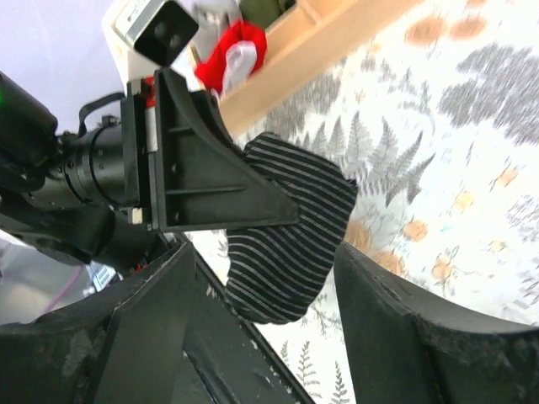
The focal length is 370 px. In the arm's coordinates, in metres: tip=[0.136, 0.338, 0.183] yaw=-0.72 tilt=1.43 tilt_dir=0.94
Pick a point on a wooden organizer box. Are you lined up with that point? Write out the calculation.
Wooden organizer box: at (324, 27)
Going straight down, the gripper lands at: (379, 328)
Error right in the image ≈ 0.006 m, ignoring height (the point only appears left of the landing spot because of the viewpoint)
Error up in the image ≈ 0.298 m
Image right, in the arm's axes = (cos(yaw), sin(yaw)) = (cos(-0.72), sin(-0.72)) = (0.752, -0.659)
Image up, in the arm's axes = (-sin(yaw), cos(yaw)) = (0.659, 0.752)
Move = error right * image right + error up * image up = 0.006 * (0.752, -0.659) + 0.298 * (0.659, 0.752) = (0.201, 0.220) m
Goal = tip + move = (0.136, 0.338) + (0.201, 0.220) = (0.337, 0.558) m
Length of the move = sqrt(0.201^2 + 0.220^2) = 0.298 m
Lined up (within 0.02 m)? 0.298 >= 0.02, so no
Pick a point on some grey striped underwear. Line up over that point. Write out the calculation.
Grey striped underwear: at (280, 254)
Going straight down, the gripper lands at: (379, 328)
Error right in the image ≈ -0.020 m
Error up in the image ≈ 0.021 m
Image right, in the arm's axes = (cos(yaw), sin(yaw)) = (cos(-0.72), sin(-0.72)) = (0.752, -0.659)
Image up, in the arm's axes = (-sin(yaw), cos(yaw)) = (0.659, 0.752)
Move = error right * image right + error up * image up = -0.020 * (0.752, -0.659) + 0.021 * (0.659, 0.752) = (-0.001, 0.029) m
Goal = tip + move = (0.136, 0.338) + (-0.001, 0.029) = (0.135, 0.367) m
Length of the move = sqrt((-0.001)^2 + 0.029^2) = 0.029 m
Lined up to begin with (within 0.02 m)? 0.029 >= 0.02, so no
